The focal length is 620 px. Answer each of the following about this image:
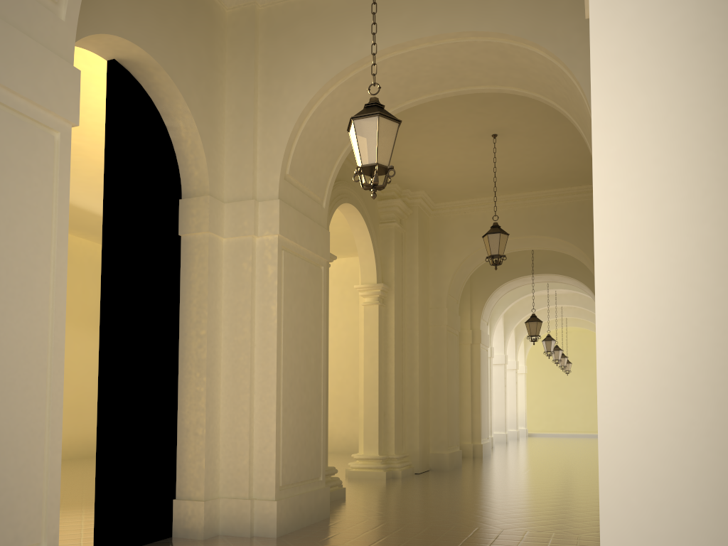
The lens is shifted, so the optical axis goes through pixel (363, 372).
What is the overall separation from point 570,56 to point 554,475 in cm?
974

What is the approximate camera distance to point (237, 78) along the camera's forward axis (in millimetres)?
7687

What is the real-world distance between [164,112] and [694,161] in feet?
22.0

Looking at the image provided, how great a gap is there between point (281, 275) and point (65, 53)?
3414mm

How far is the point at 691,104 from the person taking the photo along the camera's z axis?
71.4 inches

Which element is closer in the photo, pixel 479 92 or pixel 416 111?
pixel 479 92

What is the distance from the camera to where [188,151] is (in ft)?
24.1

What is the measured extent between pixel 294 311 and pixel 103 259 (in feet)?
7.67

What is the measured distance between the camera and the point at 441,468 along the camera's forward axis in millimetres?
15176

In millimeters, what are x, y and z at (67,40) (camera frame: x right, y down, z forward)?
(-2167, -2426, 4556)

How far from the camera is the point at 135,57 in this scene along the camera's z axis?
6.48 m

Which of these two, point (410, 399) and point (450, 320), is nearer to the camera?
point (410, 399)

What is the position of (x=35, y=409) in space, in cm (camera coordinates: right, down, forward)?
(-224, 25, 425)

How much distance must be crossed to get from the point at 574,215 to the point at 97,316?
1433 cm

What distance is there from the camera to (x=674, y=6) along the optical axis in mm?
1844

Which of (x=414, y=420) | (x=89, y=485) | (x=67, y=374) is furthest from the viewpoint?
(x=67, y=374)

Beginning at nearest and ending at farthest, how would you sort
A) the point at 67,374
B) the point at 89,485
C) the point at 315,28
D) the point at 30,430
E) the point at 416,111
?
the point at 30,430 < the point at 315,28 < the point at 416,111 < the point at 89,485 < the point at 67,374

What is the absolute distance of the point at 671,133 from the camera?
1828 millimetres

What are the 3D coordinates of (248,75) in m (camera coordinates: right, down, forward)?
(-1.42, -3.64, 7.63)

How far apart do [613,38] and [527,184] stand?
12991 mm

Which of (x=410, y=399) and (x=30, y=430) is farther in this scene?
(x=410, y=399)

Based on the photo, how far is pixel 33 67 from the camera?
4.24 m

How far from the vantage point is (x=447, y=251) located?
50.8 feet
